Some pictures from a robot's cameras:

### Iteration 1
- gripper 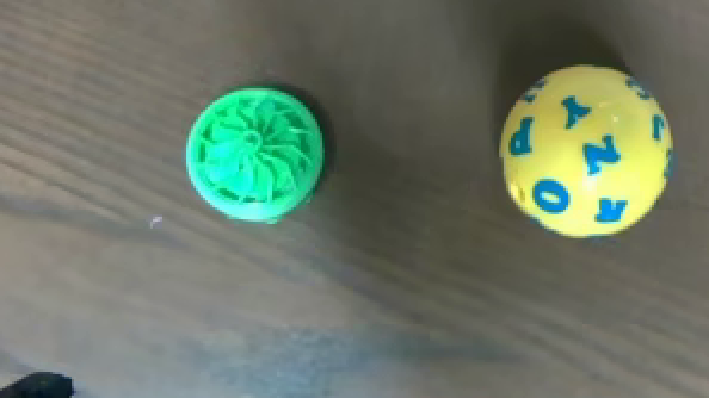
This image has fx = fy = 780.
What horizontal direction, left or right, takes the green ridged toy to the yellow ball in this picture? Right.

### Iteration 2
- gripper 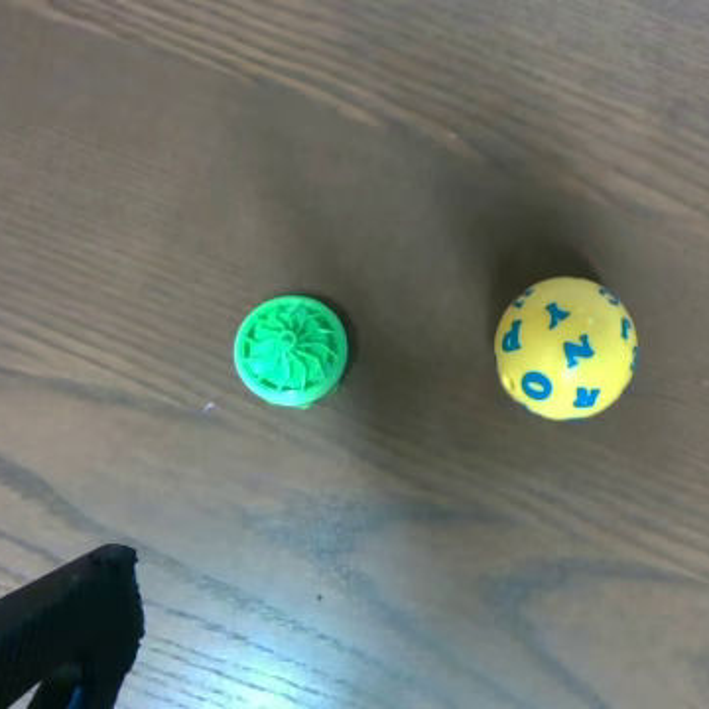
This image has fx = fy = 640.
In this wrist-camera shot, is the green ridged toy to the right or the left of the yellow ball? Left.
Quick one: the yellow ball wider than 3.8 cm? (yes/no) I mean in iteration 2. Yes.
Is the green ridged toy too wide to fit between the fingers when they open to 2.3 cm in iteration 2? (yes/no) Yes.
